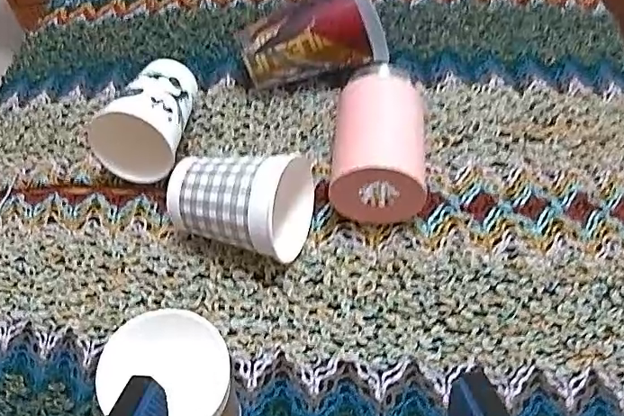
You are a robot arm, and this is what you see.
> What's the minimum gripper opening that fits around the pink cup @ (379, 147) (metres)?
approx. 0.061 m
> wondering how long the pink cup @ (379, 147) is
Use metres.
approx. 0.117 m
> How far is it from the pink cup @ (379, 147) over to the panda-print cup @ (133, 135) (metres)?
approx. 0.182 m
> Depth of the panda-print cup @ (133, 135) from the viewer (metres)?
approx. 0.394 m
